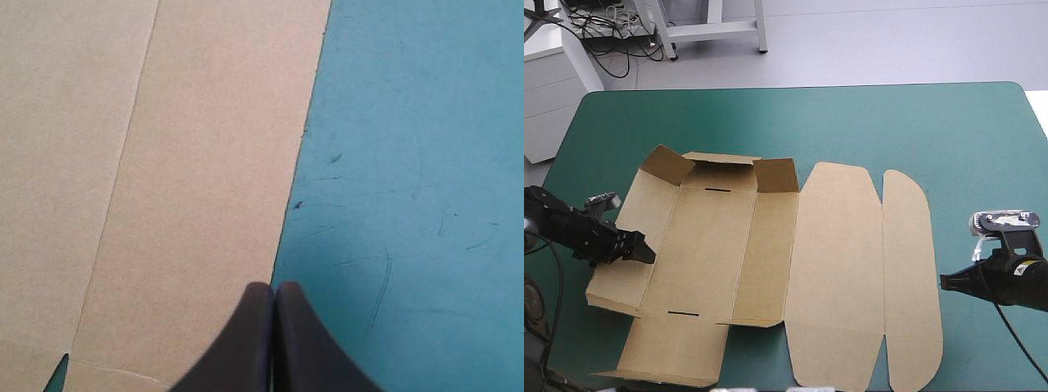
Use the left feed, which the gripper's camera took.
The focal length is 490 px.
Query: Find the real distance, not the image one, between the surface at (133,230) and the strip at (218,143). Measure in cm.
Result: 6.7 cm
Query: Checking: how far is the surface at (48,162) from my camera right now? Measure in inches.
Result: 11.0 in
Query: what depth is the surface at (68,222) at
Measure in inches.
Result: 10.8 in
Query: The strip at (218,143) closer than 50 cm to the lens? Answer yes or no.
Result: yes
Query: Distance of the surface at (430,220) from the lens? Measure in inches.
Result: 10.2 in
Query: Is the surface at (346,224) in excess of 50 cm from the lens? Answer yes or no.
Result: no
